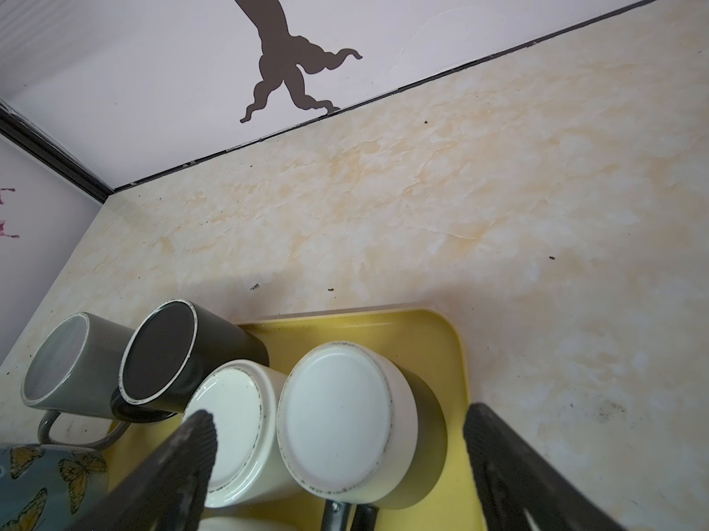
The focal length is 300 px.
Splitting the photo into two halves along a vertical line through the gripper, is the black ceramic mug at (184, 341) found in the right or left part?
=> left
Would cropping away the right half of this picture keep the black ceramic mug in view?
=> yes
